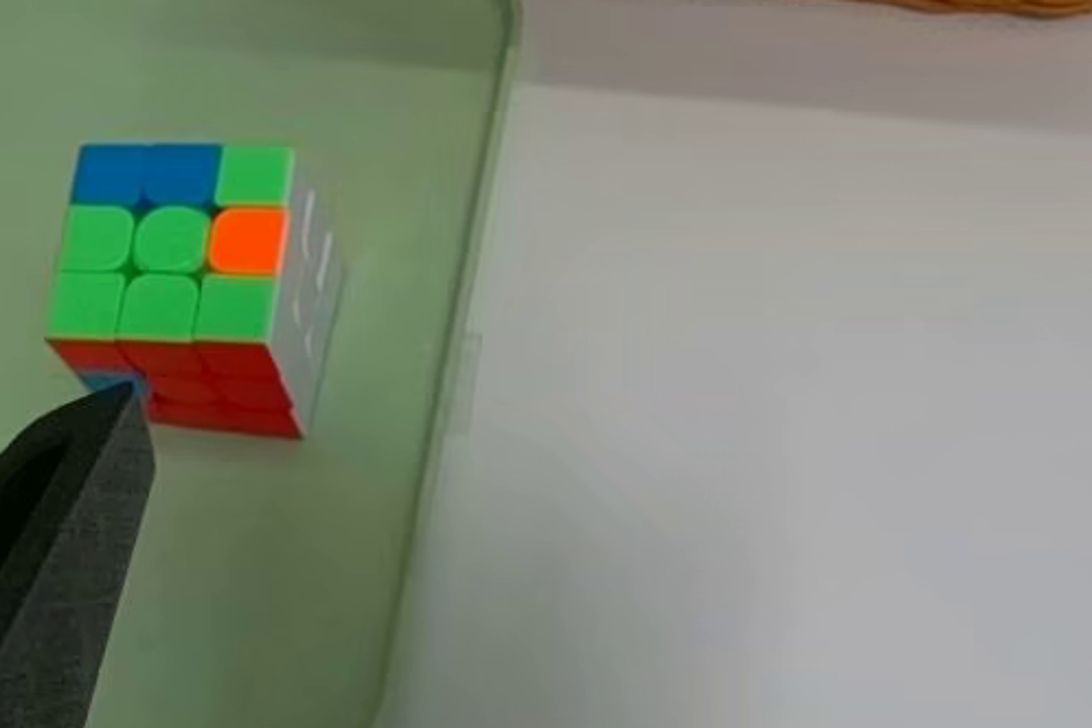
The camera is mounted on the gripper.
The width across the puzzle cube at x=196, y=264 works out to 0.072 metres.
